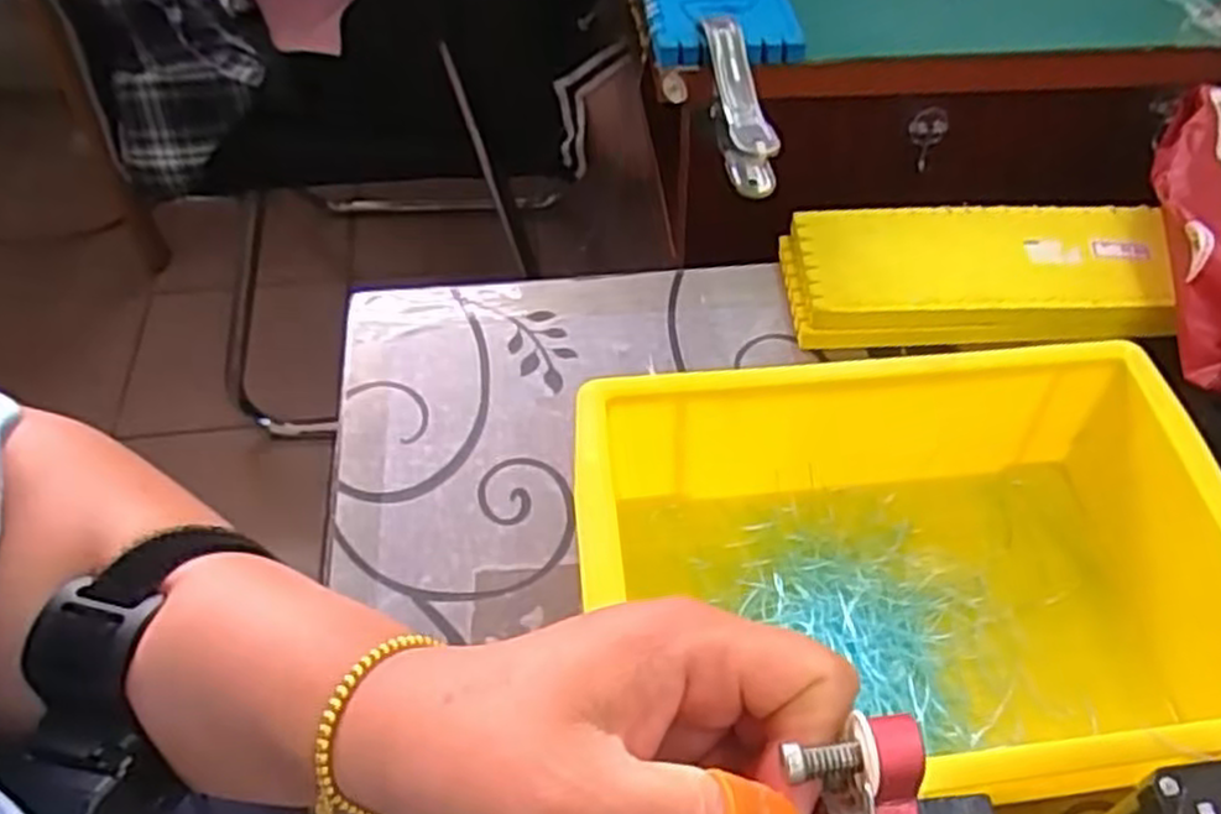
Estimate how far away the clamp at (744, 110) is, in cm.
48.1
